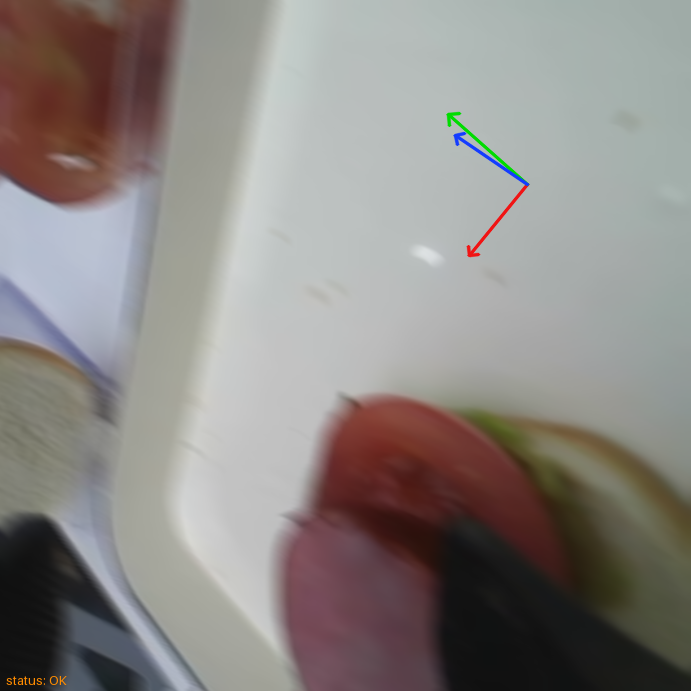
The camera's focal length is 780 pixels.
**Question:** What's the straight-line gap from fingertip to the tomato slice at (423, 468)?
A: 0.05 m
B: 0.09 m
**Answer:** A

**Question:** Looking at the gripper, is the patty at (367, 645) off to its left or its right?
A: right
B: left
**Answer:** A

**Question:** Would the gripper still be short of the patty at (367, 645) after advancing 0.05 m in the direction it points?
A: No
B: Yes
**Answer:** A

